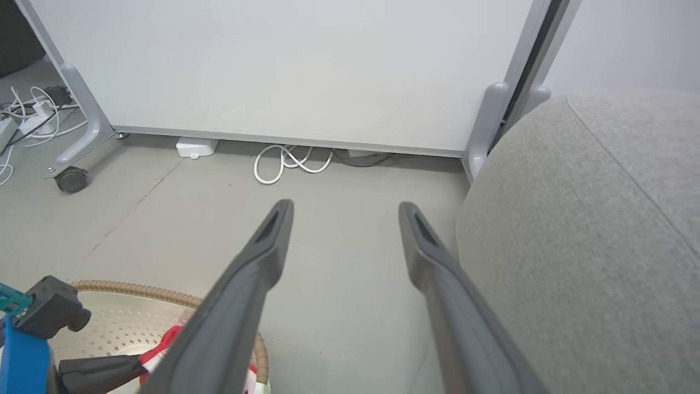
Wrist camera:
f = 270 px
- Depth estimate for the spot at pixel x=355, y=168, please. (Unit: cm)
- About 69.9 centimeters.
- Camera distance of the dark caster wheel at x=70, y=179 (cm)?
- About 61.3 centimeters.
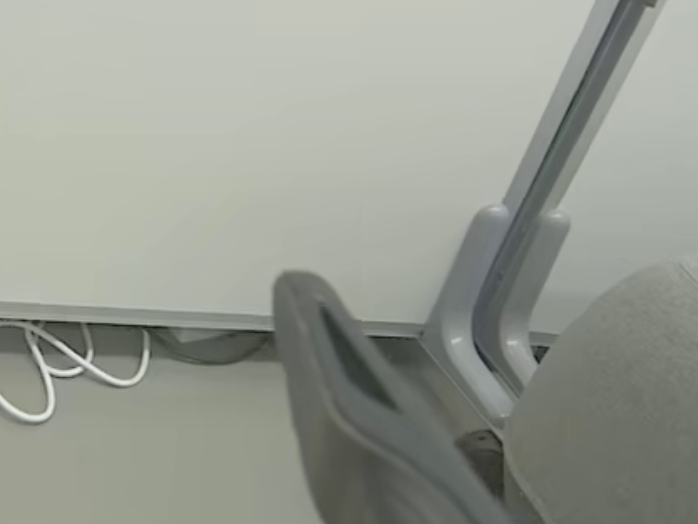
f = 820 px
- Depth estimate for the spot at pixel x=610, y=466, please. (Unit: cm)
- About 66.5 centimeters.
- Camera distance of the spot at pixel x=459, y=372 (cm)?
- About 96.9 centimeters.
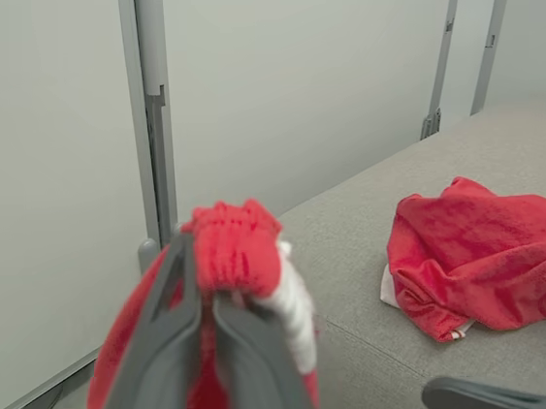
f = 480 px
- Depth estimate for the waistband at x=228, y=245, please. (Unit: cm)
- About 8.6 centimeters.
- Camera distance of the spot at pixel x=273, y=350 (cm)?
- About 7.2 centimeters.
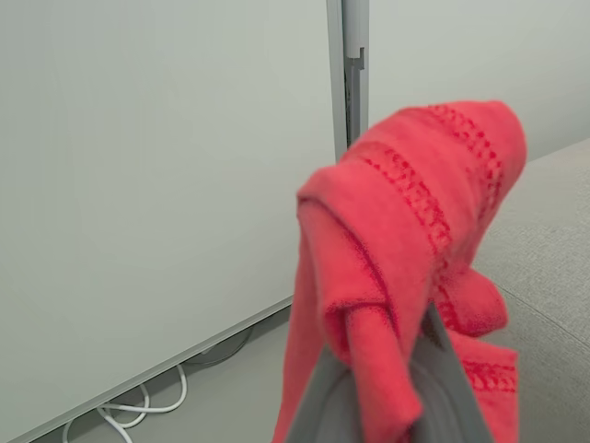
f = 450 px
- Depth estimate for the spot at pixel x=247, y=418, please. (Unit: cm)
- About 75.9 centimeters.
- Camera distance of the fabric at x=416, y=189 (cm)?
- About 7.3 centimeters.
